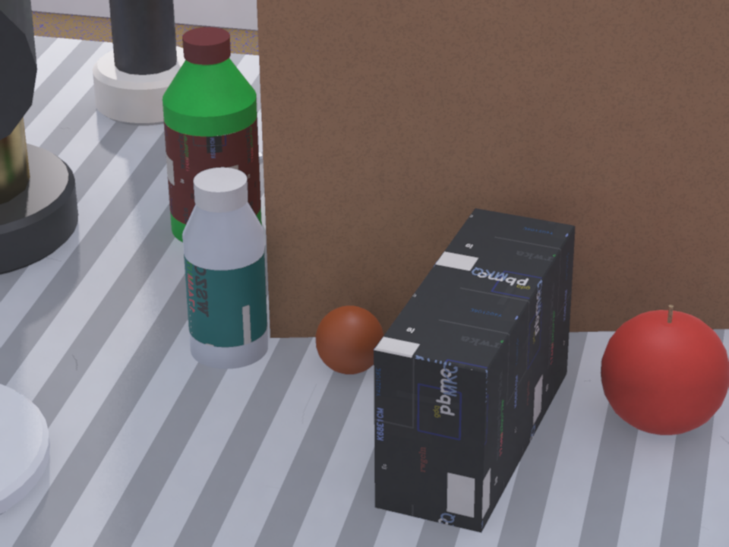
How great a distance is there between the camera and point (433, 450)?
3.008 ft

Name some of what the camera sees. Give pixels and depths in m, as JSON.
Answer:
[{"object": "bottle", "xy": [225, 273], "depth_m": 1.033}]

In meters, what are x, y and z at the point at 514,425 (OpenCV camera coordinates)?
(0.079, 0.080, 0.956)

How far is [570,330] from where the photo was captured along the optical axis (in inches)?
43.18

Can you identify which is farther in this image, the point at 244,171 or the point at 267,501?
the point at 244,171

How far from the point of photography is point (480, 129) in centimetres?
102.8

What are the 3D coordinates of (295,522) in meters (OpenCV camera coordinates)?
(-0.036, 0.128, 0.941)

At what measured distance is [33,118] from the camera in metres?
1.362

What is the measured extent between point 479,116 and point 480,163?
0.030 meters

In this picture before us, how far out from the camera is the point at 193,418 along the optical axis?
102.3 centimetres

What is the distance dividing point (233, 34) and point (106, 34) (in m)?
0.212

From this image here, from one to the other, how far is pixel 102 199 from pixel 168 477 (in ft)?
1.072

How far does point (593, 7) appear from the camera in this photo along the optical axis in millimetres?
992

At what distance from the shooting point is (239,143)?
45.63 inches

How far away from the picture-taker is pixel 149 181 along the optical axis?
1.273 m

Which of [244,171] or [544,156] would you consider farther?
[244,171]

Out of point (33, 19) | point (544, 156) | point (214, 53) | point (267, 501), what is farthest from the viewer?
point (33, 19)

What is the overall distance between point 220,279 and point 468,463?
0.204 meters
